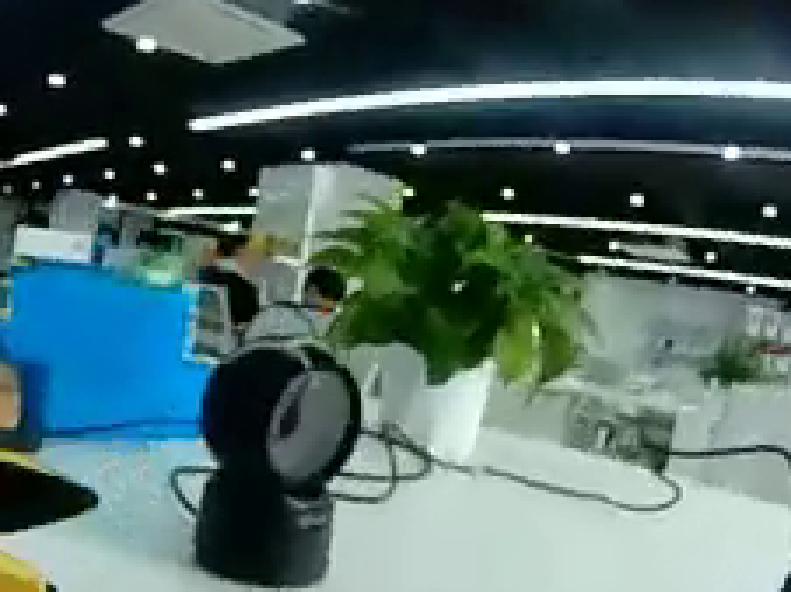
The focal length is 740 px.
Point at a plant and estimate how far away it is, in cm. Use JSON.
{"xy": [449, 285], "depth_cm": 84.6}
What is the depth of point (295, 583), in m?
0.410
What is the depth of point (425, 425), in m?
0.925
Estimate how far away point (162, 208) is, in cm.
567.0
